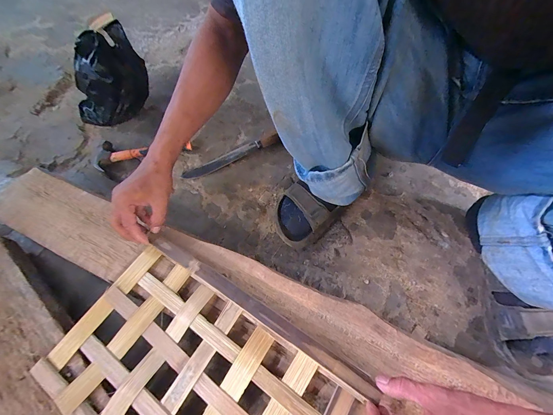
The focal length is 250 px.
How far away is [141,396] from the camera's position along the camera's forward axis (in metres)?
0.301

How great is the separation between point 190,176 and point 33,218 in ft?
0.912

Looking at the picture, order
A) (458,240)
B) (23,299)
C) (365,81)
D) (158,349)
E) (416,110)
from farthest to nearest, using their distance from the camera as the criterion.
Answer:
1. (458,240)
2. (23,299)
3. (158,349)
4. (416,110)
5. (365,81)

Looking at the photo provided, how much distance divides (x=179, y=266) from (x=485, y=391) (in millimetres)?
420

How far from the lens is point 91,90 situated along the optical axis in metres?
0.583

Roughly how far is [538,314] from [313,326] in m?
0.308

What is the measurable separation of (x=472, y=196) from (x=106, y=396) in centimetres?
67.8

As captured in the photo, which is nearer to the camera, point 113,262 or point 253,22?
point 253,22

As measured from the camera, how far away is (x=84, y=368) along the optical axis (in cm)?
32.7

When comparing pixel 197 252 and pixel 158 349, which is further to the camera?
pixel 197 252

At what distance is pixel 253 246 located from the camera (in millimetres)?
461

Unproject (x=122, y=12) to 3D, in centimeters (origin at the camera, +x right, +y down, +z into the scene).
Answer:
(-62.5, -78.9, 101.6)

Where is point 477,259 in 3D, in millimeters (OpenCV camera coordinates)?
(339, 88, 424)

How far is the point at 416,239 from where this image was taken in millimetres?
463

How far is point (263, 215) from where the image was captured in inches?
19.82

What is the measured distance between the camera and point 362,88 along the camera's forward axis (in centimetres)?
24.2

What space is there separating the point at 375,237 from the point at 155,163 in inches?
15.48

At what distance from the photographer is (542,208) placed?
0.913 ft

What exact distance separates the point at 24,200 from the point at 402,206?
72.0 centimetres

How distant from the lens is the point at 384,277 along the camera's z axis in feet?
1.406

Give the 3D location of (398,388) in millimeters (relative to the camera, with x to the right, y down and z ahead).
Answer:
(127, 189, 262)

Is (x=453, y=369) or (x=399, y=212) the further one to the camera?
(x=399, y=212)

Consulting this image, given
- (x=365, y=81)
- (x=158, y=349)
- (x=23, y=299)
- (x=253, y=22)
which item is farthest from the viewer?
(x=23, y=299)
